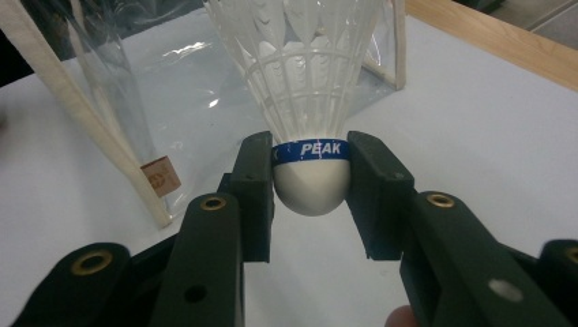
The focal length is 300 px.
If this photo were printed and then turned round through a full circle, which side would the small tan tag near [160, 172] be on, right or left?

Left.

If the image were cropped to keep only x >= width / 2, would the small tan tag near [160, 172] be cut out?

Yes.

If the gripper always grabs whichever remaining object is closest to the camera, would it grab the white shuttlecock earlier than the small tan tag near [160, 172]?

Yes.

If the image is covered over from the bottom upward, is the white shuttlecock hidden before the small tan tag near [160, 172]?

No.

